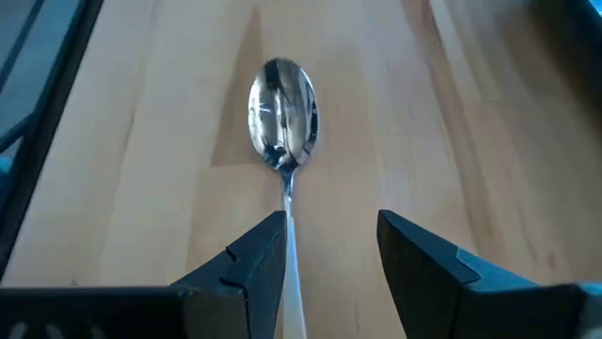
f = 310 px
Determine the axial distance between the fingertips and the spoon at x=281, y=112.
40 mm
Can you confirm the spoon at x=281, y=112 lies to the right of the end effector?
no
